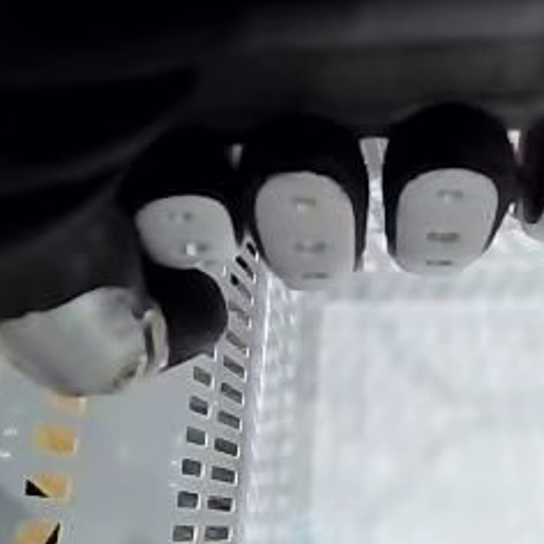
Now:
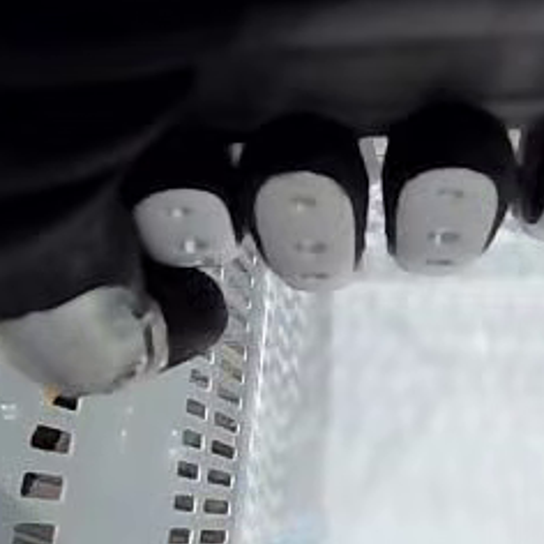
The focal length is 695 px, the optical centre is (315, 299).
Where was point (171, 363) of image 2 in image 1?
on the gripper
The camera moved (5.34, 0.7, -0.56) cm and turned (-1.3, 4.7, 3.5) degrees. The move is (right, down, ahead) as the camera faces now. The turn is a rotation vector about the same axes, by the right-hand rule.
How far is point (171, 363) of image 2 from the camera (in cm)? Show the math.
In image 1: it moves with the camera, so can't triangulate
Estimated depth: about 10.8 cm
